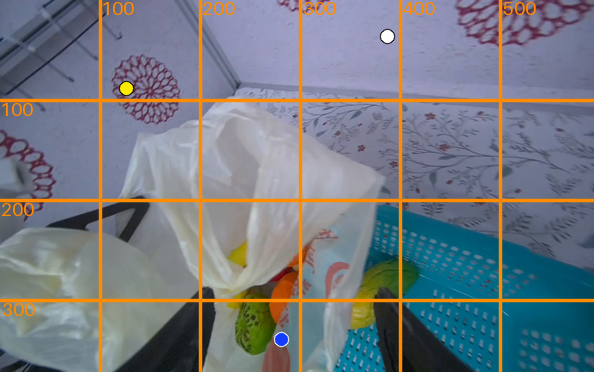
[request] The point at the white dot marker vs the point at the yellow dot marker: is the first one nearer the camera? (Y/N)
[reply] Y
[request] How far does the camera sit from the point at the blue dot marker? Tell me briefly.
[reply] Around 22.5 cm.
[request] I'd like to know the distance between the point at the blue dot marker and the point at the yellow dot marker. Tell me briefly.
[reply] My estimate is 66.2 cm.
